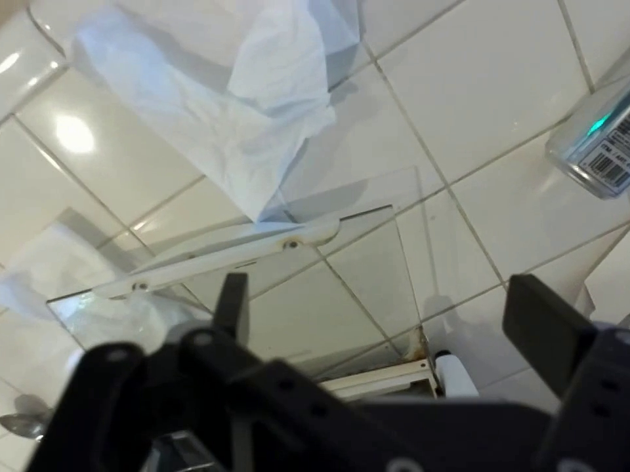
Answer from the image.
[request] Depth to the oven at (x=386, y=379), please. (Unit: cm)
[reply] 44.3 cm
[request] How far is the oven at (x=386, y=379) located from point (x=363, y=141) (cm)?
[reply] 22.1 cm
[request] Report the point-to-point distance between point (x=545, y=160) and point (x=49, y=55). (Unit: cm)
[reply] 35.8 cm
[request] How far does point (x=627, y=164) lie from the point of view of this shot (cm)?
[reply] 32.5 cm
